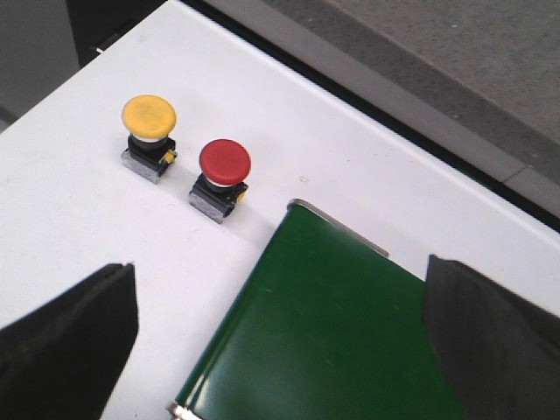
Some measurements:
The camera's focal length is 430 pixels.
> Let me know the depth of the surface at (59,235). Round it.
13 inches
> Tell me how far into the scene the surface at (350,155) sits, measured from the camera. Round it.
18 inches
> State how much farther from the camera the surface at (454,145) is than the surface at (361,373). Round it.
7 inches
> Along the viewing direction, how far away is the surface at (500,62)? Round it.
17 inches
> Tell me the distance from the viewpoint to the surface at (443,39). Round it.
16 inches
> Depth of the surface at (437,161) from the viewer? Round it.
19 inches
